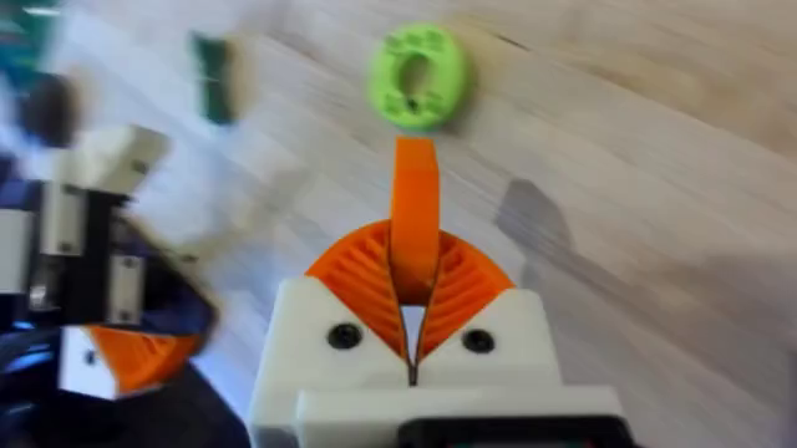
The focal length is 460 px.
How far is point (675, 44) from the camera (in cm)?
31.9
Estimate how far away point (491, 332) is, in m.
0.143
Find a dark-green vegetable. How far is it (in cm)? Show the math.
Pixel: (213, 76)
Edge pixels: (209, 39), (221, 122)
Apparent size = sqrt((221 - 209)^2 + (122 - 39)^2) = 84 px
Physical size: about 9.2 cm
Depth = focal length * physical size / apparent size = 460 * 9.2 / 84 = 50.4 cm
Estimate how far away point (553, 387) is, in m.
0.123
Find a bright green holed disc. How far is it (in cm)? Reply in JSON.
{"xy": [421, 75], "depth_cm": 40.0}
